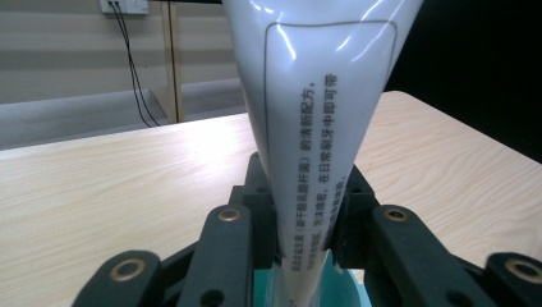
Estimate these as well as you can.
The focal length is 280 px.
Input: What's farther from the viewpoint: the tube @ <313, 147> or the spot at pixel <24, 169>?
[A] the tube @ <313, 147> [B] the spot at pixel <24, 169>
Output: [B]
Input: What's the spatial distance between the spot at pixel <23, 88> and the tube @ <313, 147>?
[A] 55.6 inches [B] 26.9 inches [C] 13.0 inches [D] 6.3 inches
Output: [A]
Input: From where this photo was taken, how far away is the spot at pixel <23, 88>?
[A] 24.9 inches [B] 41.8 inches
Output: [B]
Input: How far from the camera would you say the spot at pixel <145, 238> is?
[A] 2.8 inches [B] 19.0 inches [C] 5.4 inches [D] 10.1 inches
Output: [D]
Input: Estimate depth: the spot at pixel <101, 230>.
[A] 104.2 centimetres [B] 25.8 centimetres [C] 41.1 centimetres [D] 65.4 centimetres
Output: [B]
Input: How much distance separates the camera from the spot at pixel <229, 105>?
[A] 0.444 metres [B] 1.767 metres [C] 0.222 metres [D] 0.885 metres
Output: [B]
